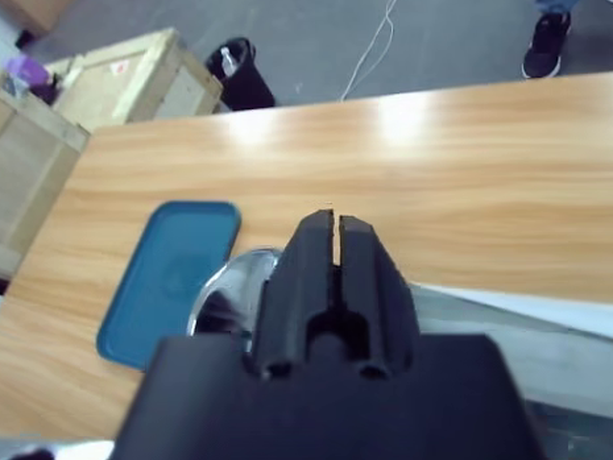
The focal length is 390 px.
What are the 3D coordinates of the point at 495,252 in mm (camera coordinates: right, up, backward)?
(180, -21, -364)

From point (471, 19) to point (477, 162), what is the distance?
1.414 metres

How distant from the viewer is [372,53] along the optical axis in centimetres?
168.8

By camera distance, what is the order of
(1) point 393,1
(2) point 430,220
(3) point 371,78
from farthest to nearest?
1. (1) point 393,1
2. (3) point 371,78
3. (2) point 430,220

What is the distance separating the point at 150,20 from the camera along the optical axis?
112.09 inches

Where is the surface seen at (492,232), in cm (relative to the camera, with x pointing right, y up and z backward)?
(18.2, -0.3, -37.4)

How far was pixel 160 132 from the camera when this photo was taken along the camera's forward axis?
2.321 ft

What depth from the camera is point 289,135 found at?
562 mm

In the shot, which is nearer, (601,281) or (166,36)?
(601,281)

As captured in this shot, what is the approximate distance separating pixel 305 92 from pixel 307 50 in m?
0.271

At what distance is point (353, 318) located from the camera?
0.074 m

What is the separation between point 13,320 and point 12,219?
0.372 metres

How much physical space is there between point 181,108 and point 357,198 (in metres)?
0.995

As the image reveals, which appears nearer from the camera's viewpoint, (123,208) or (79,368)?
(79,368)

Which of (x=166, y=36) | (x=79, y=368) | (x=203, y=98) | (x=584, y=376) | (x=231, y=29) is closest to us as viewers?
(x=584, y=376)

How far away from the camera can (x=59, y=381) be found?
21.40 inches

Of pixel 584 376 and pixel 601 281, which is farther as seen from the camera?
pixel 601 281

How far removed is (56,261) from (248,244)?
0.384m

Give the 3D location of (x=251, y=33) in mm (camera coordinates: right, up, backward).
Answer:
(-298, 1065, -2180)

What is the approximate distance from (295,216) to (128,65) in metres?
1.055

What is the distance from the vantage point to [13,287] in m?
0.695

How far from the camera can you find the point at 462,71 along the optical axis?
56.22 inches

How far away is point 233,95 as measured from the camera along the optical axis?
5.270 feet
